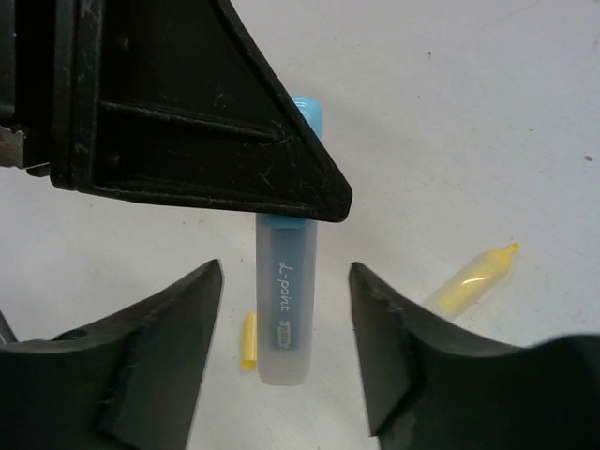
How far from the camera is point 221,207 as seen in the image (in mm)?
111

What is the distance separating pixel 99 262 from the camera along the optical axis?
378mm

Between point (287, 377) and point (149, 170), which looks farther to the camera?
point (287, 377)

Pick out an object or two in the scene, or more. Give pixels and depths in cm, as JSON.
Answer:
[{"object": "yellow marker", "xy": [473, 282], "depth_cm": 29.1}]

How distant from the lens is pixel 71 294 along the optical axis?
366 millimetres

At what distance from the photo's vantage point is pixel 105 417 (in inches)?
2.54

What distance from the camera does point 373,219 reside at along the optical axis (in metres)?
0.345

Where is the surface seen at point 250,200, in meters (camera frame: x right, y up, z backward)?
(-0.015, 0.009, -0.115)

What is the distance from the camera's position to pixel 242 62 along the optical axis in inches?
4.05

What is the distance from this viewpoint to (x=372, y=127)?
1.304 ft

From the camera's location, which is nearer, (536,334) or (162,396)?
(162,396)

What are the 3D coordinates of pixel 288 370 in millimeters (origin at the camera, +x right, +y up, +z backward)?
(-5, -60, -156)

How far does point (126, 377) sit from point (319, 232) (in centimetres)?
28.7

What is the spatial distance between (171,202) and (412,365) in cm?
7.7

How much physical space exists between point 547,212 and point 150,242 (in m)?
0.378

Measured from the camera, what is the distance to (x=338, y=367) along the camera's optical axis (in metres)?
0.290

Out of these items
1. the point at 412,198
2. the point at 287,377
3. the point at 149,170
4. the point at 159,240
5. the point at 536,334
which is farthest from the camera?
the point at 159,240

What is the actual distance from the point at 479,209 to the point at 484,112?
119 mm
